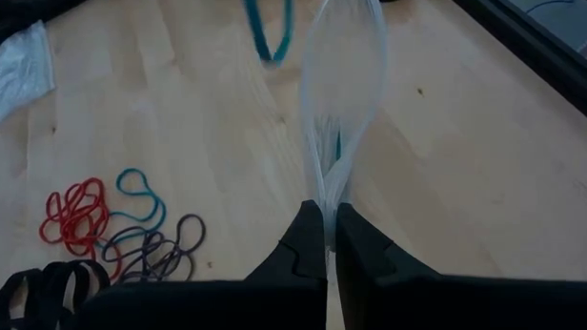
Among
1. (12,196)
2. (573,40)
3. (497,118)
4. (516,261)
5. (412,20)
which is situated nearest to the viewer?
(516,261)

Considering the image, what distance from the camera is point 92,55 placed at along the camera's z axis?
43.0cm

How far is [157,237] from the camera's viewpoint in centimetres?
28.6

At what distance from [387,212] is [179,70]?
0.29 meters

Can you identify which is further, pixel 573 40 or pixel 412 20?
pixel 573 40

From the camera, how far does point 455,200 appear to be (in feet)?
0.78

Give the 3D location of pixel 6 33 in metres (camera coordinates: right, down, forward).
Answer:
(-0.456, -0.208, 0.488)

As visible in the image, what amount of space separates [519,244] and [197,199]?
0.861 feet

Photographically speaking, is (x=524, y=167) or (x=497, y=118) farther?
(x=497, y=118)

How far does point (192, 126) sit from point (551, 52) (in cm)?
33.4

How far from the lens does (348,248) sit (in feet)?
0.24

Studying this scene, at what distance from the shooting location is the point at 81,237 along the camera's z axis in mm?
303

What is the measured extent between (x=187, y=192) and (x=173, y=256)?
6.0cm

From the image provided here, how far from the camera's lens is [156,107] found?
0.36 m

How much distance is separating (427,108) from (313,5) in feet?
0.63

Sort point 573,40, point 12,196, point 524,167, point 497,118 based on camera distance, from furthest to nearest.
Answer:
point 573,40, point 12,196, point 497,118, point 524,167

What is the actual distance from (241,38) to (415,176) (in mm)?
258

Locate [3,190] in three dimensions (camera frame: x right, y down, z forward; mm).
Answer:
(-341, 30, 361)

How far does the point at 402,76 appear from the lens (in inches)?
11.64

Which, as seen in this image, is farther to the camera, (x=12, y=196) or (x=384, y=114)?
(x=12, y=196)

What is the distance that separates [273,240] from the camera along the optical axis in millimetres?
259

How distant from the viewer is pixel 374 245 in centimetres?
7.1

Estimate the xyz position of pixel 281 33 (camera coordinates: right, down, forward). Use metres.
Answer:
(-0.014, -0.152, 0.359)
